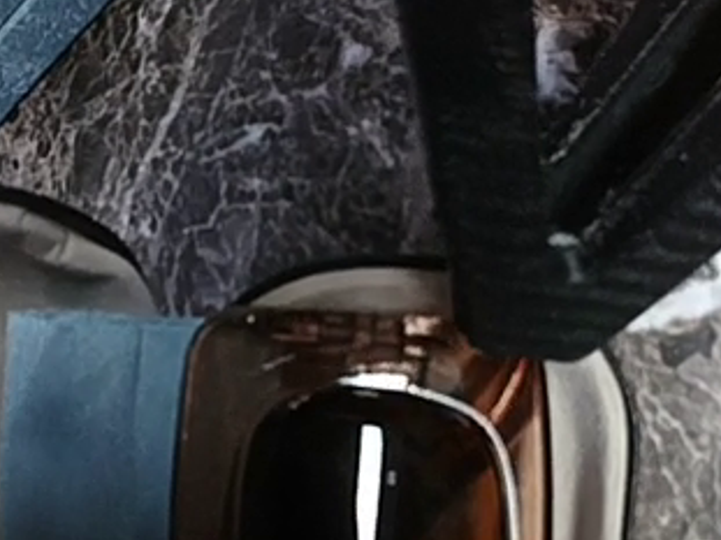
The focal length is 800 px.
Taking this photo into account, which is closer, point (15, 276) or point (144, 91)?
point (15, 276)

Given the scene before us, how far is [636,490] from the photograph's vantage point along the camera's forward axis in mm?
103

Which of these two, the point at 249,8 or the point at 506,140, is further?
the point at 249,8

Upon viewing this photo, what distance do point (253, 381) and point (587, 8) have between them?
0.253 feet

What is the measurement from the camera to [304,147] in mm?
128

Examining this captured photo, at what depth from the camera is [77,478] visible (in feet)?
0.278

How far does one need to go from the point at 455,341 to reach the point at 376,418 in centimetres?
1.3

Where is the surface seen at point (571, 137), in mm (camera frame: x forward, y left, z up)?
(88, -24, 15)

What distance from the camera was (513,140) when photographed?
0.224 feet

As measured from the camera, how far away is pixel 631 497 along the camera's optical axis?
102 millimetres

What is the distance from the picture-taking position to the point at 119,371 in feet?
0.296

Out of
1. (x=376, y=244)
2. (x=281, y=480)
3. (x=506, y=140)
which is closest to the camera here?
(x=506, y=140)

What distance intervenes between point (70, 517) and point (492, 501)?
0.161ft

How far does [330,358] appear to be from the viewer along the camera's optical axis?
0.095m

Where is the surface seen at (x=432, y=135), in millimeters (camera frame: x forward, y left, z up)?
(70, -6, 12)

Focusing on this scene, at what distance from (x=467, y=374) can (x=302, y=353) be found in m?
0.020

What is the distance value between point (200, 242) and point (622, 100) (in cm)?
7.4

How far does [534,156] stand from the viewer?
0.069m

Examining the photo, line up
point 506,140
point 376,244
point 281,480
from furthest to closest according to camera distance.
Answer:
point 376,244, point 281,480, point 506,140

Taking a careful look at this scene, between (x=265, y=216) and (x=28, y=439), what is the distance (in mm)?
56

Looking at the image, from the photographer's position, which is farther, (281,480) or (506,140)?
(281,480)

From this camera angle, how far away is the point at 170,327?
0.310ft

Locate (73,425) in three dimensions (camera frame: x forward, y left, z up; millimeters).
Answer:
(86, 33, -17)
